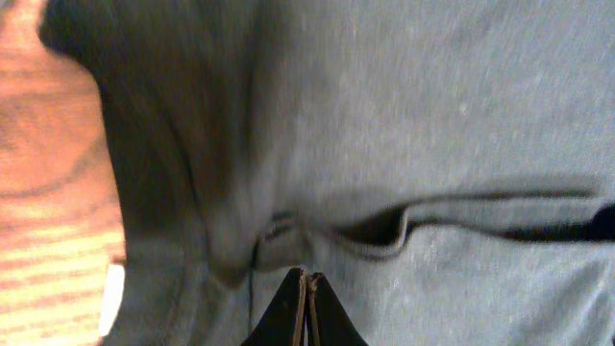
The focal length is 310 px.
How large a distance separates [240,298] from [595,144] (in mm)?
148

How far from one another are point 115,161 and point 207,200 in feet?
0.094

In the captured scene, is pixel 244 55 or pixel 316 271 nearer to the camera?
pixel 244 55

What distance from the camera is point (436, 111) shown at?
0.105m

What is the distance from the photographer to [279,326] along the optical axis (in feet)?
0.200

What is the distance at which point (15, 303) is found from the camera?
0.326 ft

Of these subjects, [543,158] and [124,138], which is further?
[543,158]

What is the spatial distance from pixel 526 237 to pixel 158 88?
147 mm

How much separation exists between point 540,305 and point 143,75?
0.600 feet

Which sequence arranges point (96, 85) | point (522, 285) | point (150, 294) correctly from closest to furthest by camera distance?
1. point (96, 85)
2. point (150, 294)
3. point (522, 285)

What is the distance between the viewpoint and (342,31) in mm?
92

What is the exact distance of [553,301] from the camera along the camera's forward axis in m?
0.141

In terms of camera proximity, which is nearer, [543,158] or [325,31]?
[325,31]

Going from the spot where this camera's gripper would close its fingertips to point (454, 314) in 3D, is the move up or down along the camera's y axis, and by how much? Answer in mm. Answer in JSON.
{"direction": "down", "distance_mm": 26}

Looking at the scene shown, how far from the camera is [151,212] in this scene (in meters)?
0.098

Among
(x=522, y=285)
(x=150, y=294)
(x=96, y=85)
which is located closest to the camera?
(x=96, y=85)

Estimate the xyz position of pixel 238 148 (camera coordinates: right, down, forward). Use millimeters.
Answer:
(-22, -8, 97)

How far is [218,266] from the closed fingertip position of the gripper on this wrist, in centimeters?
3.2

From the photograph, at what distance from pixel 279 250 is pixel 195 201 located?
0.033 m

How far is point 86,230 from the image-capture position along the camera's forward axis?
0.318ft

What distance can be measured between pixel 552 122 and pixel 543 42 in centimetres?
2.9

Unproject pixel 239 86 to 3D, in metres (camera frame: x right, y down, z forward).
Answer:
(-0.020, -0.026, 0.092)

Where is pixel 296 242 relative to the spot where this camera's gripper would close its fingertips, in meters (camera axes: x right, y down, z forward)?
(-0.003, -0.010, 0.015)

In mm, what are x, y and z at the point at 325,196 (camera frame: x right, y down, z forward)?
(6, 8, 107)

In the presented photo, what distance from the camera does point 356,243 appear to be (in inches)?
4.50

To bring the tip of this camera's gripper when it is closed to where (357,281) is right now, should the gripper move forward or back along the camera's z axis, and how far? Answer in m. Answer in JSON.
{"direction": "forward", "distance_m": 0.024}

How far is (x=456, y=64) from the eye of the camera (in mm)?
102
